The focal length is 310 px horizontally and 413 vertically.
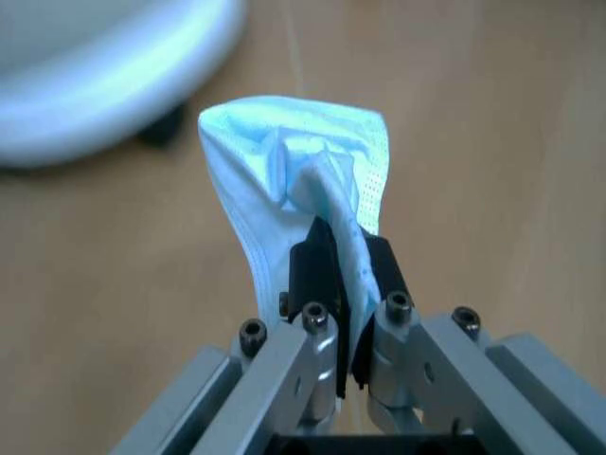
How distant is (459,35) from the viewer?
0.453 m

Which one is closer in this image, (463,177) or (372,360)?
(372,360)

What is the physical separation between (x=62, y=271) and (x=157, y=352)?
14.8cm

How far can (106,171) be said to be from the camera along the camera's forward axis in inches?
15.57

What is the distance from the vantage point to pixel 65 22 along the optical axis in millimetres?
257

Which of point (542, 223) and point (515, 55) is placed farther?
point (515, 55)

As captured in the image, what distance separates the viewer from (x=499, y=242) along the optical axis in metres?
0.292

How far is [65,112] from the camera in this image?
0.941 feet

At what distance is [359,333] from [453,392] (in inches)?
1.33

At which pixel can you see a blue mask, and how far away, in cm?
[303,181], 13.5 cm

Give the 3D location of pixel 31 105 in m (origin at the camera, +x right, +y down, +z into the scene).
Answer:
(-0.252, -0.087, 0.282)

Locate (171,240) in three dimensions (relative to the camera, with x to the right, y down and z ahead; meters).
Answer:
(-0.141, 0.009, 0.333)

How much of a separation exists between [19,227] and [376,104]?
458 millimetres

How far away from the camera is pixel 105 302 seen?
305 millimetres

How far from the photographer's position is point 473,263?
0.934ft

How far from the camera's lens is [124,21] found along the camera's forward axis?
0.277m

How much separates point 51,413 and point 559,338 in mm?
430

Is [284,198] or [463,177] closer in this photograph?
[284,198]
